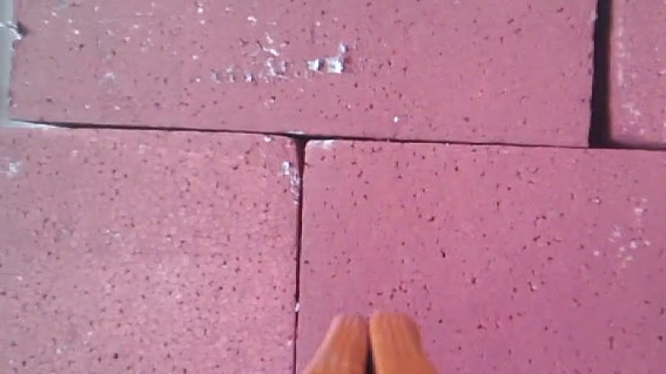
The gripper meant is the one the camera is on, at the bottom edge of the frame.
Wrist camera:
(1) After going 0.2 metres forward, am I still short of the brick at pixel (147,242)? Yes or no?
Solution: No
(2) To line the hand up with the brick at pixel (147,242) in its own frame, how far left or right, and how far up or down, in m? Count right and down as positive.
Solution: [-0.092, 0.027]
